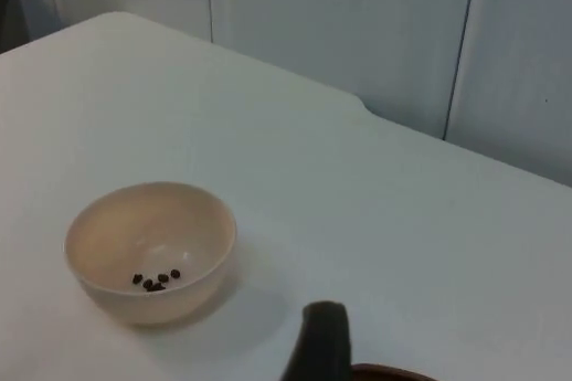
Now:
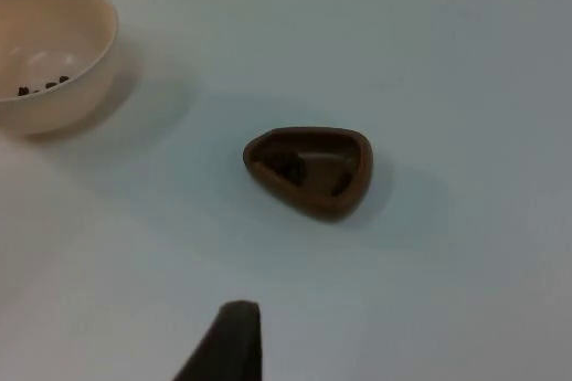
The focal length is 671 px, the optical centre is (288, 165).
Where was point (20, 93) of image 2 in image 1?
[135, 280]
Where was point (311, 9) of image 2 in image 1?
[408, 243]
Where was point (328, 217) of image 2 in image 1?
out of view
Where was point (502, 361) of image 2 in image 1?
out of view
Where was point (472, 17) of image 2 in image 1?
[563, 280]
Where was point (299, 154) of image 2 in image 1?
out of view
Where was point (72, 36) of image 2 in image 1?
[191, 236]
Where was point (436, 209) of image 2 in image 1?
out of view
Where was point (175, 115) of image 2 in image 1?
[268, 326]
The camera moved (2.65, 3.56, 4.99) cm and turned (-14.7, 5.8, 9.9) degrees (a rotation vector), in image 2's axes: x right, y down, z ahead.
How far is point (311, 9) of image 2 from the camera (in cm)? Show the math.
Match in image 1: (408, 243)
Lens distortion: small
With the camera's turn undone = (408, 243) rotated by (14.7, -5.8, -9.9) degrees = (336, 55)
Parallax in y = 55 - 9 = 46 px
Pixels from centre = 55 - 165 = -110 px
Depth = (focal length * move down - pixels from centre * move ahead) / parallax = (671 * 3.56 - (-110) * 4.99) / 46 = (2388.76 - (-548.9)) / 46 = 2937.66 / 46 = 63.9 cm
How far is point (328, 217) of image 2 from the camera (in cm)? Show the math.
Match in image 1: out of view, so can't triangulate
Depth: about 47.9 cm
